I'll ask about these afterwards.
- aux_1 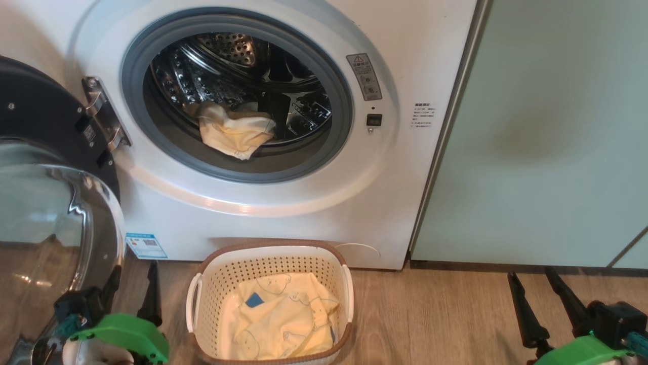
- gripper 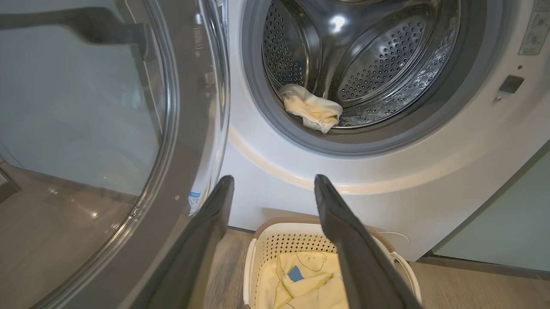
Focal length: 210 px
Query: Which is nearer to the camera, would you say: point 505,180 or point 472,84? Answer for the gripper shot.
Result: Point 472,84.
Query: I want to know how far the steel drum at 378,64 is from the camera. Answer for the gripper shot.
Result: 0.606m.
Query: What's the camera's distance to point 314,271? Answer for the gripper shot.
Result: 0.454m.
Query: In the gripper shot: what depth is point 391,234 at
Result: 0.461m.
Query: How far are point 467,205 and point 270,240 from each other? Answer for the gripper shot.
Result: 0.386m.
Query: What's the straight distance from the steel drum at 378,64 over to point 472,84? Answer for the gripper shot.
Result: 0.382m.
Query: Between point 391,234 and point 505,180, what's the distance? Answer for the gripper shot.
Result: 0.227m.
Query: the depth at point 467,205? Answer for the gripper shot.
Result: 0.372m.
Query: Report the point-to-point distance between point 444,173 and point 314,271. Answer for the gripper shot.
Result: 0.318m.
